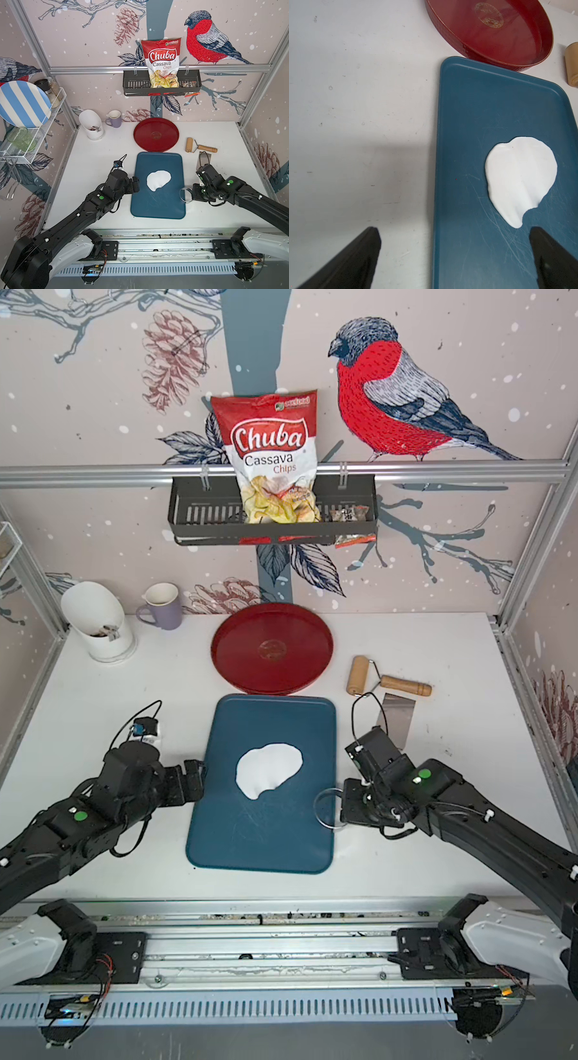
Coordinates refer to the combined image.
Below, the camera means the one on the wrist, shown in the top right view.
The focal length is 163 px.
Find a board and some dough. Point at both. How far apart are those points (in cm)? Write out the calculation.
Board: at (465, 112), depth ≈ 25.0 cm
Dough: at (520, 175), depth ≈ 23.8 cm
Difference in the image plane ≈ 11.9 cm
Depth difference = 25.0 − 23.8 = 1.2 cm
Total distance = √(difference in the image plane² + depth difference²) = √(11.9² + 1.2²) = 12.0 cm
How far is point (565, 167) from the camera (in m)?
0.28
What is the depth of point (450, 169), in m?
0.21
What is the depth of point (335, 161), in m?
0.18
